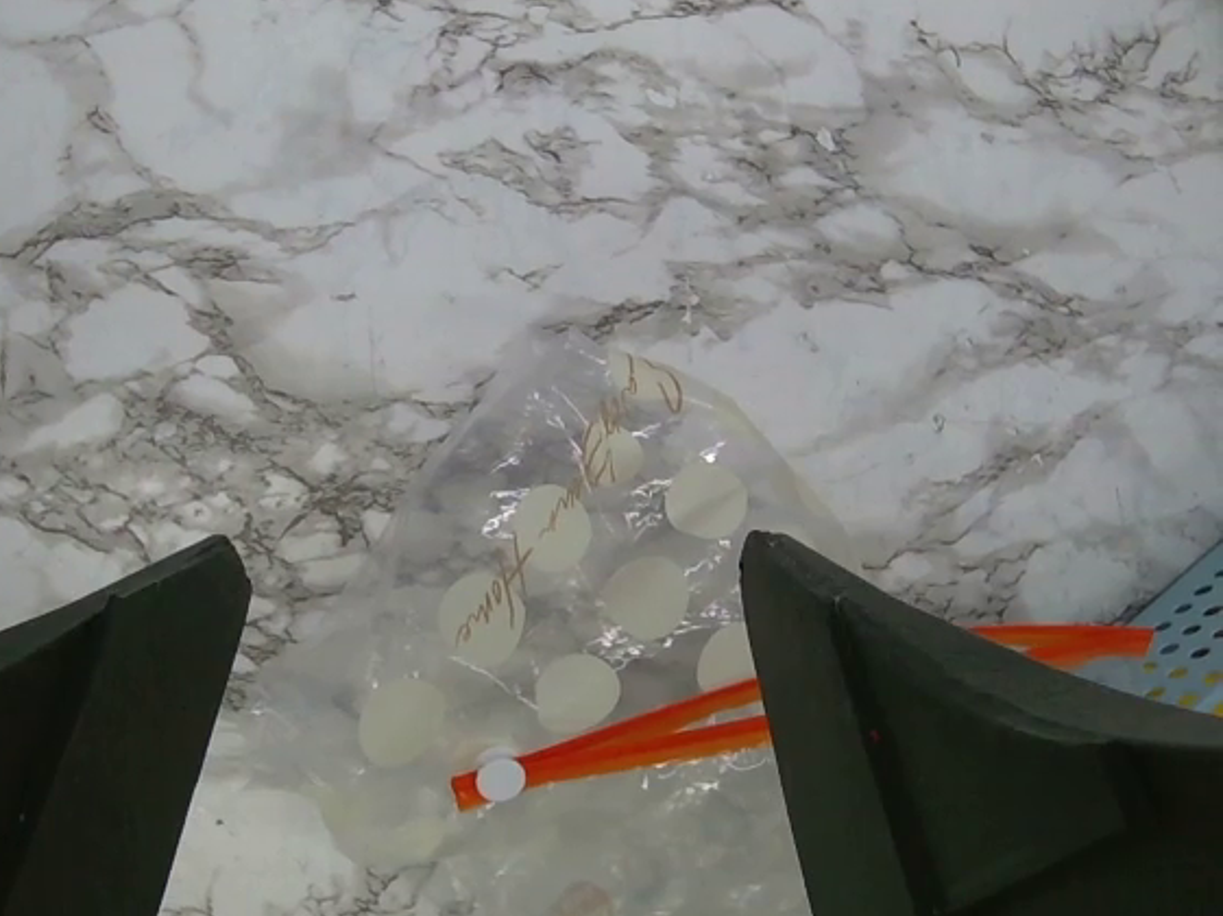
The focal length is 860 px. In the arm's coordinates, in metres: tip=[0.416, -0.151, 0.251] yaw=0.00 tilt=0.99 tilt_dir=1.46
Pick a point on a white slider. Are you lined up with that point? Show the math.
White slider: pixel (502, 777)
Where the gripper would land, going straight down: (440, 544)
Offset right in the picture: about 0.020 m
Offset up in the picture: about -0.075 m
Picture right, in the arm's axes = (cos(yaw), sin(yaw)) = (cos(0.00), sin(0.00)) = (1.000, 0.000)
Picture up, in the arm's axes = (-sin(yaw), cos(yaw)) = (0.000, 1.000)
Move = offset right * picture right + offset up * picture up = 0.020 * (1.000, 0.000) + (-0.075) * (0.000, 1.000) = (0.020, -0.075) m
New position = tip + move = (0.416, -0.151) + (0.020, -0.075) = (0.436, -0.226) m
Length of the move = sqrt(0.020^2 + (-0.075)^2) = 0.078 m
Lined up (within 0.02 m)? 0.078 >= 0.02, so no
